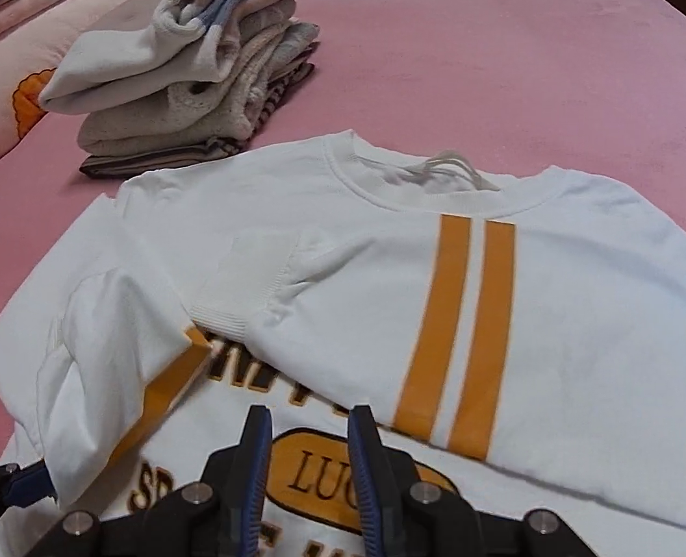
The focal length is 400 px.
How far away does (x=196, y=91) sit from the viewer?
29.1 centimetres

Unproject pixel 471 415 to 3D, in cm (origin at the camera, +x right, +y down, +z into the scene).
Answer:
(6.0, 6.1, 16.8)

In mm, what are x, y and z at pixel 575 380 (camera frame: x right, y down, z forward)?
(117, 47, 170)

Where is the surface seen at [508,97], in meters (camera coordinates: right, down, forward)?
(0.165, -0.180, 0.341)

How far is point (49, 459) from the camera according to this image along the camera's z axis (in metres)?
0.141

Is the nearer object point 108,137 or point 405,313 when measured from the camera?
point 405,313

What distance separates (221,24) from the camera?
10.39 inches

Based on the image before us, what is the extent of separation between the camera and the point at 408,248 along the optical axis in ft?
0.767

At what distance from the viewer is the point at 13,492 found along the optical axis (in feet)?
0.396

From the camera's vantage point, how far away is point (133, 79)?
0.286 metres

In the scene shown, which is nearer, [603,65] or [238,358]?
[238,358]

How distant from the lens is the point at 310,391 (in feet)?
0.632

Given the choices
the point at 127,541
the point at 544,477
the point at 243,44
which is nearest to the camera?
the point at 127,541

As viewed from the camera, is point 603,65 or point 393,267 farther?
point 603,65

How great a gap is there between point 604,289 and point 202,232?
271 millimetres

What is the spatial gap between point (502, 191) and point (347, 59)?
0.305 metres

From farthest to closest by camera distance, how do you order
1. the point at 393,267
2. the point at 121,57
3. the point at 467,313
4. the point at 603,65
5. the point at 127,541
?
the point at 603,65
the point at 121,57
the point at 393,267
the point at 467,313
the point at 127,541

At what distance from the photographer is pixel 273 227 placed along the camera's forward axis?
0.881 ft

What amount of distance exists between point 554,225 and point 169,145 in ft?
1.103

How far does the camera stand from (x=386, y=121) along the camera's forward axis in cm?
33.9

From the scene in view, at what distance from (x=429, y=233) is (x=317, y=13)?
602 millimetres

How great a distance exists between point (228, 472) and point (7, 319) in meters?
0.299

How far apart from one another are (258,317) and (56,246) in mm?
245
